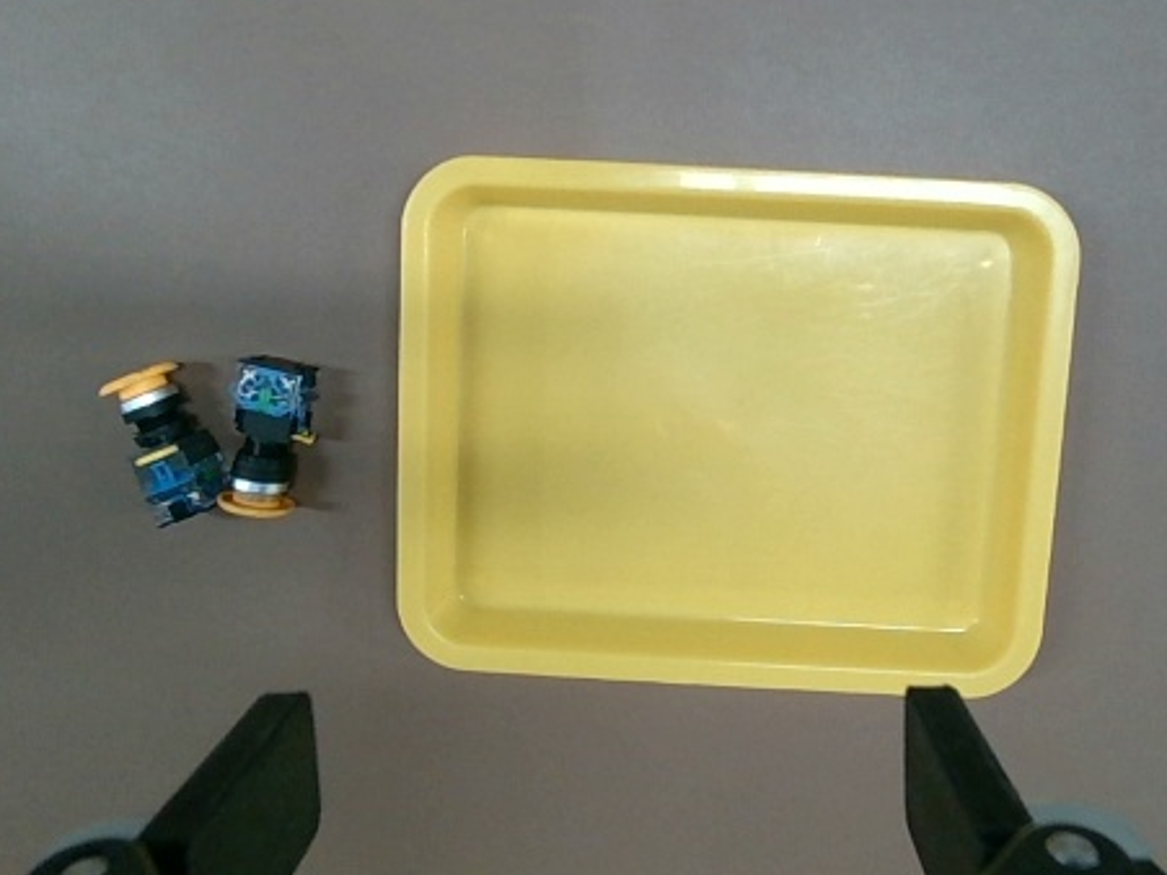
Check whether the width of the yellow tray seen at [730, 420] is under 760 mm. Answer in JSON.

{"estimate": true}

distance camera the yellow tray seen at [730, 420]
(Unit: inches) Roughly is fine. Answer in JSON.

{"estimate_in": 21}

